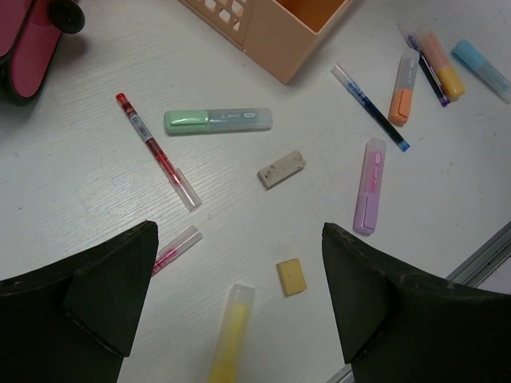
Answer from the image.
(1) Shifting the gripper to the camera's right: is that moving closer to the yellow eraser?
Solution: Yes
(2) After applying np.flipud to the image, which would appear lower, the green highlighter at pixel (218, 120) or the yellow eraser?
Solution: The green highlighter
